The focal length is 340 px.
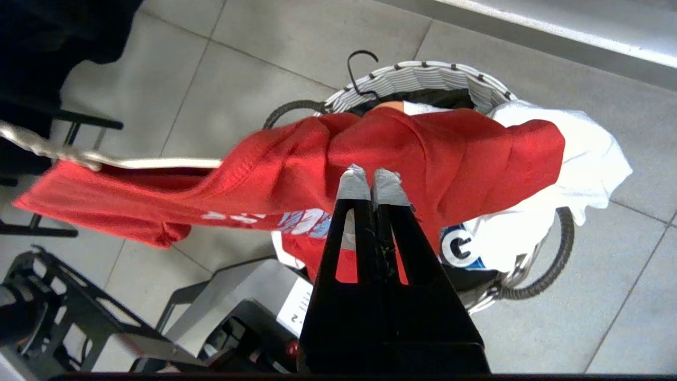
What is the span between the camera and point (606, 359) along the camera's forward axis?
64.6cm

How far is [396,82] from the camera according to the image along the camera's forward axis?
1.670 feet

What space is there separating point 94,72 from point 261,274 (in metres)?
1.07

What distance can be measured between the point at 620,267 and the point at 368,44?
0.72 m

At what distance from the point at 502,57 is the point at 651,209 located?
41.0 centimetres

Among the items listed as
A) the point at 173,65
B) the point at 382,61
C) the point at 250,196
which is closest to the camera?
the point at 250,196

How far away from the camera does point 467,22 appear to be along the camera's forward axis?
75.5 centimetres

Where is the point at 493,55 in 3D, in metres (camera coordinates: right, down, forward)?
(0.334, -0.300, 0.745)

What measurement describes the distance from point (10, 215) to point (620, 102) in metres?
1.90

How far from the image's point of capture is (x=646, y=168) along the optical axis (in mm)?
633

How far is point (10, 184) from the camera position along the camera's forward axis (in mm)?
1269

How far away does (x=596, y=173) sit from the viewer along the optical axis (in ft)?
1.22

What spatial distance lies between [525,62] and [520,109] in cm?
41.8

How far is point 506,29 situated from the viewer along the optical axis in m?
0.72

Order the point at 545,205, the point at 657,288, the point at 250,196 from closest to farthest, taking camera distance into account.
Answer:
1. the point at 250,196
2. the point at 545,205
3. the point at 657,288

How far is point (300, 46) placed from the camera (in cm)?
91.8

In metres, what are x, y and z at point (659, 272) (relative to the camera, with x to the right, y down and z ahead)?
(0.581, 0.148, 0.616)

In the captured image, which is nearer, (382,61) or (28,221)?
(382,61)

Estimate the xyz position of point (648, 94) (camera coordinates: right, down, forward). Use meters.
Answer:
(0.580, -0.184, 0.638)

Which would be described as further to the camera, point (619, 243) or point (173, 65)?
point (173, 65)

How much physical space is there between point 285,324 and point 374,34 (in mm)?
698

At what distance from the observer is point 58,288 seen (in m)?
0.51

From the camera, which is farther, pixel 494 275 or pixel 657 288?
pixel 657 288
